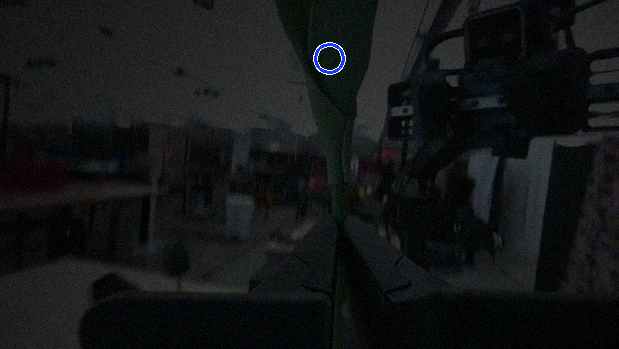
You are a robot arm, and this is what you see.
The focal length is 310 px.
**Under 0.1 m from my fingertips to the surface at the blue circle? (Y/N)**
Y

